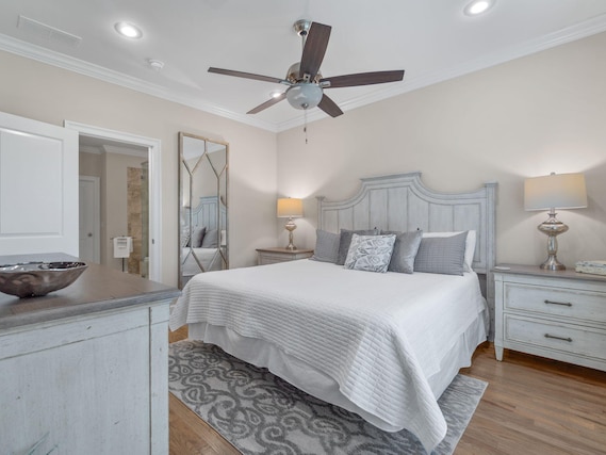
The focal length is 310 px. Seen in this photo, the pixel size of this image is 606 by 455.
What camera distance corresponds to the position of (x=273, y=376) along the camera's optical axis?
2.19 m

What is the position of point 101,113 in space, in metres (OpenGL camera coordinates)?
(-2.10, 1.19, -3.11)

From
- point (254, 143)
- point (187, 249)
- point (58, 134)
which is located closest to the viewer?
point (58, 134)

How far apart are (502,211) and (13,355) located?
3.46 meters

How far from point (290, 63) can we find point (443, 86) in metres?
1.65

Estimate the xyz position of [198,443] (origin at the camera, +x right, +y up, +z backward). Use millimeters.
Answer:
(-535, -1102, -1546)

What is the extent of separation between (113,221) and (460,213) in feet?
17.4

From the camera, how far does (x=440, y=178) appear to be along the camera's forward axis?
3381 mm

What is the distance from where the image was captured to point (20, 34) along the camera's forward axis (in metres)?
2.46

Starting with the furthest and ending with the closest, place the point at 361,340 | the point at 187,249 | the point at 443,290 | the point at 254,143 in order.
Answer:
the point at 254,143 > the point at 187,249 > the point at 443,290 > the point at 361,340

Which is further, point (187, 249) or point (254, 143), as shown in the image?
point (254, 143)

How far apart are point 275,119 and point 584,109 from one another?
11.4 ft

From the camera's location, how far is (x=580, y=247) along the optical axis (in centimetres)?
264

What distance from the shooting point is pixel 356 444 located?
1552 mm

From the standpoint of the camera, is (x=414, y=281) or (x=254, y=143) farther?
(x=254, y=143)

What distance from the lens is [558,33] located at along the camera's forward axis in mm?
2700

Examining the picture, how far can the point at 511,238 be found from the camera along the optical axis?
116 inches

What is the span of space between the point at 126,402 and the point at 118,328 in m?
0.20

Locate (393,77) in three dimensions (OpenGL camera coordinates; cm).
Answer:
(62, 104, -218)

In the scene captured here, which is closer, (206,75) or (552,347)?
(552,347)

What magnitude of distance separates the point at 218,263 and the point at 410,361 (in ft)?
10.7

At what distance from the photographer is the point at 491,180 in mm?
3073

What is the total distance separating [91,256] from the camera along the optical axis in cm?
518
